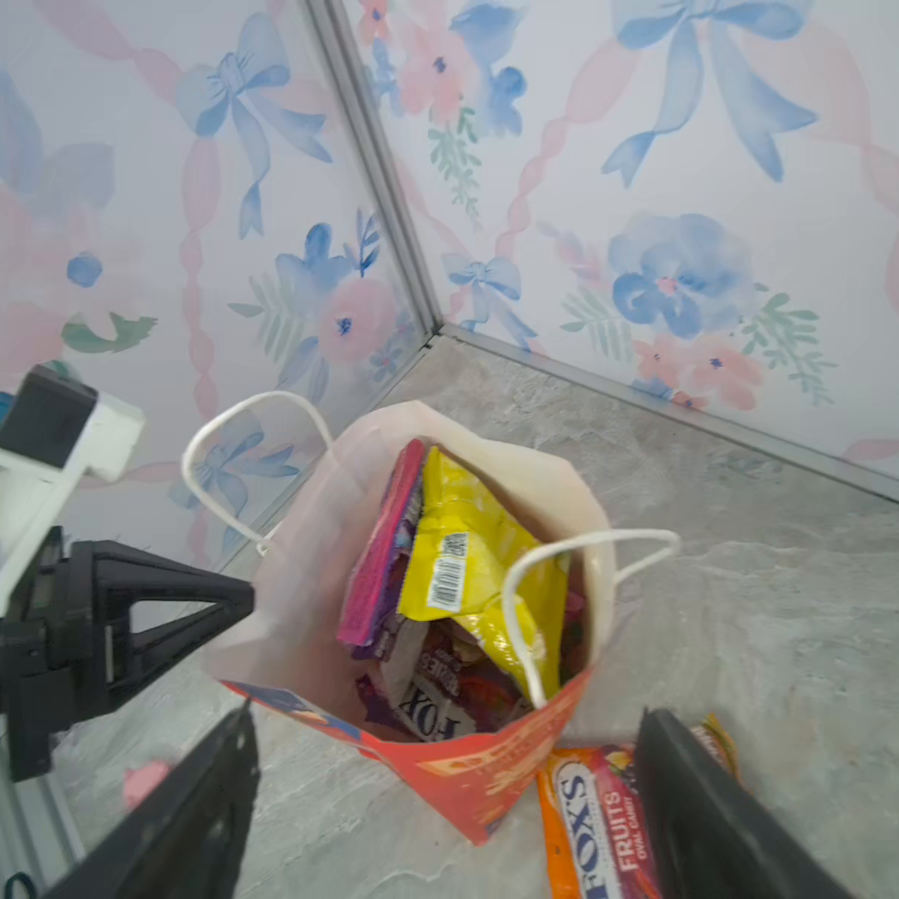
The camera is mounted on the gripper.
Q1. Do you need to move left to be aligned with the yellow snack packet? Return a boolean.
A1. false

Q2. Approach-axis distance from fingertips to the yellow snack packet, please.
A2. Something like 18.6 cm.

